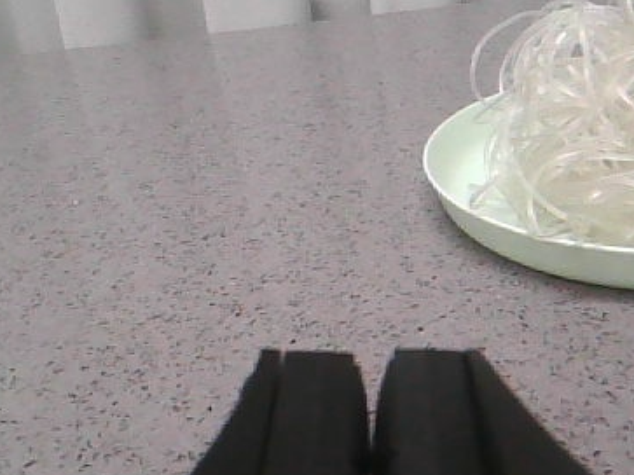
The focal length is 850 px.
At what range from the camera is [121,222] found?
1.249ft

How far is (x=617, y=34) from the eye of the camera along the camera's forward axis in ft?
0.969

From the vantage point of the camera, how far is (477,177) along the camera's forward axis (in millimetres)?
361

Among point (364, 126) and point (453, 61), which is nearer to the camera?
point (364, 126)

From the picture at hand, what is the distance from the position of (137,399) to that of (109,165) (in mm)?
212

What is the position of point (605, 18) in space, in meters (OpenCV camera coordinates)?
(0.104, -0.079, 0.301)

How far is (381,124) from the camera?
44.7 centimetres

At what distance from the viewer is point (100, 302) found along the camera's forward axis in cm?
31.8

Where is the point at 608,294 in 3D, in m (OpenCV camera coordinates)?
(0.095, 0.019, 0.275)

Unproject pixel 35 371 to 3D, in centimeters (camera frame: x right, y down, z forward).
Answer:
(-9.0, 4.3, 28.4)

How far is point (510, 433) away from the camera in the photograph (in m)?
0.090

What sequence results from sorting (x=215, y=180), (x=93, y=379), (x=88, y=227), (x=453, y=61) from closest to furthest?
1. (x=93, y=379)
2. (x=88, y=227)
3. (x=215, y=180)
4. (x=453, y=61)

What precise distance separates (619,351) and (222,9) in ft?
1.677

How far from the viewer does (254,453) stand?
91 mm

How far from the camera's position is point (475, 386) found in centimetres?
10.4

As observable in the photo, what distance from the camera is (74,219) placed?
0.389m

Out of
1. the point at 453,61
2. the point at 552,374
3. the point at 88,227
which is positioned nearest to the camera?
the point at 552,374

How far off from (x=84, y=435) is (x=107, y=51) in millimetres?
480

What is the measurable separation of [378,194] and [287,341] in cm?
11.1

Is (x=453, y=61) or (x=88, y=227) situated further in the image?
(x=453, y=61)

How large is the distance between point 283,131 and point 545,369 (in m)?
0.246

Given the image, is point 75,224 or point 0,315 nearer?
point 0,315
